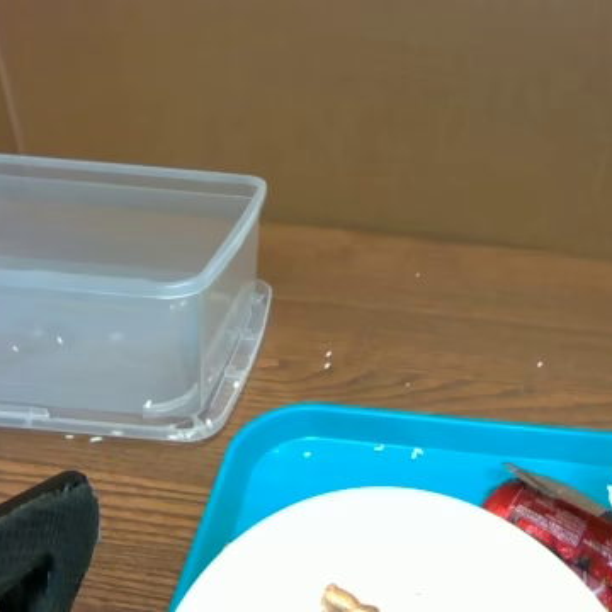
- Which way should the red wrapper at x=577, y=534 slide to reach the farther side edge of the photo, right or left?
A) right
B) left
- B
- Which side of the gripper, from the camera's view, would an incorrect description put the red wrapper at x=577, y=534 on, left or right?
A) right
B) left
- B
